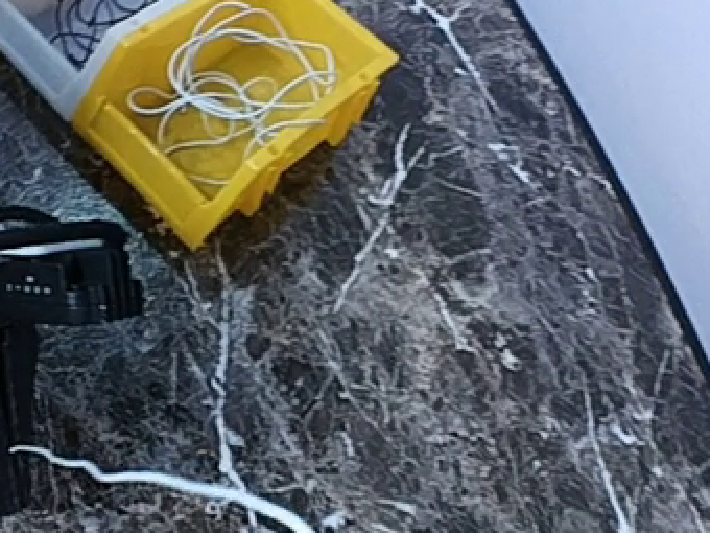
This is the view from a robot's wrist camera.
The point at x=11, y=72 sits 17.9 in from the camera.
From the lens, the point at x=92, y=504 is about 14.2 in away.
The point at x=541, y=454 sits 18.0 in from the camera.
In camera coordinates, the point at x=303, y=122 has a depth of 16.1 in.
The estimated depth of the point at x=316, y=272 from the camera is 18.3 in.
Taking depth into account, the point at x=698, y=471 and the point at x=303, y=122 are 15.2 in apart.
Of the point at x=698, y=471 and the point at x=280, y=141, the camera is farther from the point at x=698, y=471.
